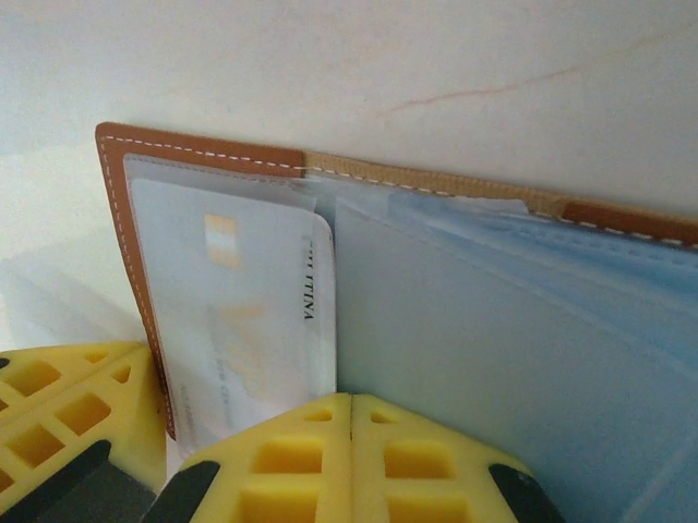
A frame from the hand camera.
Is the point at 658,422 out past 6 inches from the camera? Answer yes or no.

No

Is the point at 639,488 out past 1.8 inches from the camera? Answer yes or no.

Yes

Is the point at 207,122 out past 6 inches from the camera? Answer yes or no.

No

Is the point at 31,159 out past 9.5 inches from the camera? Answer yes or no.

No

